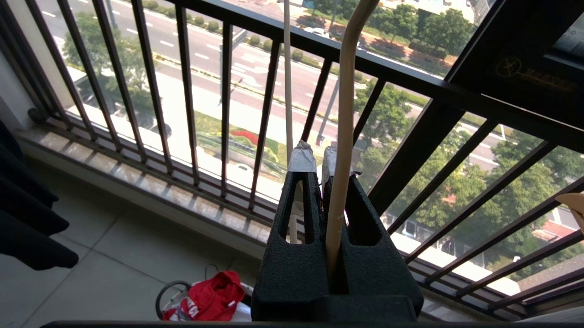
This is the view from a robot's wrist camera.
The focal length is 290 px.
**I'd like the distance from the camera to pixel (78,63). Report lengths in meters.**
1.033m

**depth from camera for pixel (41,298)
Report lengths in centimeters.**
118.6cm

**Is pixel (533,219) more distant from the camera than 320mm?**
Yes

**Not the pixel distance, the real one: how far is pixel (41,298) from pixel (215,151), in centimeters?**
93.5cm

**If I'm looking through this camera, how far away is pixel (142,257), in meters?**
1.345m

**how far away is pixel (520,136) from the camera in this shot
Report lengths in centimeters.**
64.7cm

